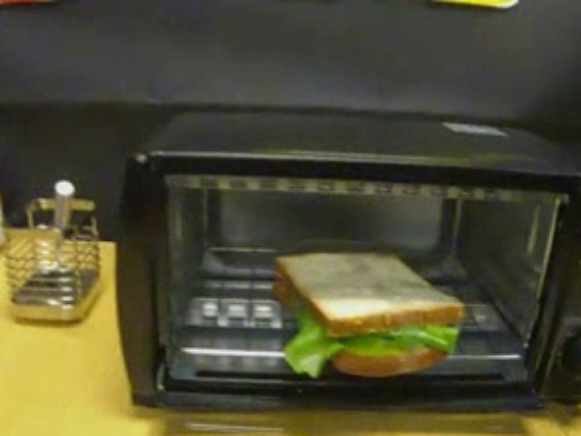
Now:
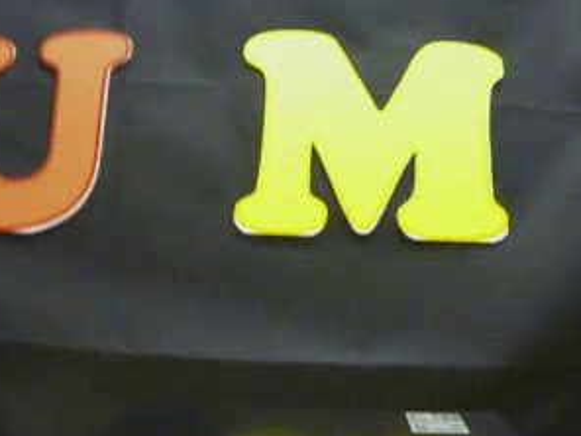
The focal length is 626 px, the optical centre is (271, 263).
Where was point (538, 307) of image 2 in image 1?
[550, 68]
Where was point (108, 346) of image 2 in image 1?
[135, 106]
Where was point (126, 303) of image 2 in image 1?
[152, 63]
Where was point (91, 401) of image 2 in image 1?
[117, 163]
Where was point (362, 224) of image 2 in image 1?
out of view
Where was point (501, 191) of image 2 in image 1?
out of view
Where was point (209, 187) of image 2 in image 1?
out of view
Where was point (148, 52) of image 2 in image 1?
out of view
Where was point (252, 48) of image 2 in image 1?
out of view
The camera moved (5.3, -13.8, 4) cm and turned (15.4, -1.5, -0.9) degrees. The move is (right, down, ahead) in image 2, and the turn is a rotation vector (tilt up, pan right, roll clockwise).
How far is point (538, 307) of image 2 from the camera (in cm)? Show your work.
In image 1: (550, 68)
Lens distortion: too large to triangulate
Estimated depth ≈ 74.4 cm
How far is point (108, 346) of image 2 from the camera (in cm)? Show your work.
In image 1: (135, 106)
Lens distortion: too large to triangulate
Estimated depth ≈ 76.5 cm
